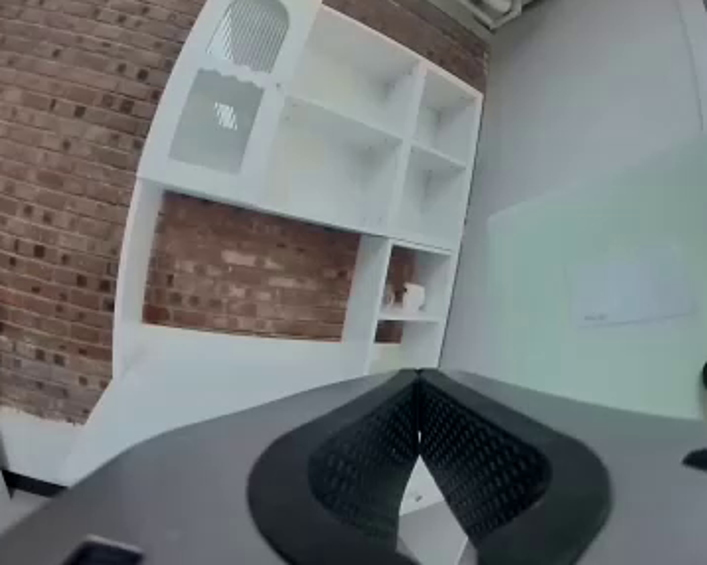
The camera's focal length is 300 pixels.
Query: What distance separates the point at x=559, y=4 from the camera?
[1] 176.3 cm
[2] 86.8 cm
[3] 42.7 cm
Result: 2
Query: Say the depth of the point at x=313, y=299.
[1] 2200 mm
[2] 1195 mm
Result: 2
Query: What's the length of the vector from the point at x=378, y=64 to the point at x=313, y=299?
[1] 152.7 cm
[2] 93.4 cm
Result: 2
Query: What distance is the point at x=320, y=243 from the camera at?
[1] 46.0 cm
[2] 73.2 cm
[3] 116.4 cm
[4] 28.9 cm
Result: 3
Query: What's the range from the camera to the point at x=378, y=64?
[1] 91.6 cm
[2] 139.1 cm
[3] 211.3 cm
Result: 1
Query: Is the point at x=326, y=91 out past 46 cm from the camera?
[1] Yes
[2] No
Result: 1
